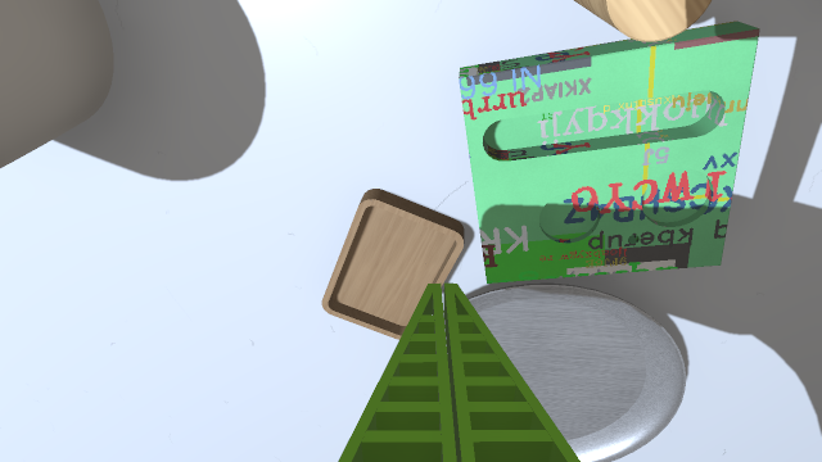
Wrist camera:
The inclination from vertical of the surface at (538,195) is 90 degrees.
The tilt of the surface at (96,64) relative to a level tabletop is 87 degrees.
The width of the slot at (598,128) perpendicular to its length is 19 mm.
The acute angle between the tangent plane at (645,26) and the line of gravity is 90 degrees.
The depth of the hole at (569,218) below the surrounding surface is 3 mm.
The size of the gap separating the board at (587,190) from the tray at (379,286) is 9 mm.
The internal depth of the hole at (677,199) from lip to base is 4 mm.
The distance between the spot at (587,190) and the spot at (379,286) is 122 mm.
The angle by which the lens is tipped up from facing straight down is 32 degrees.
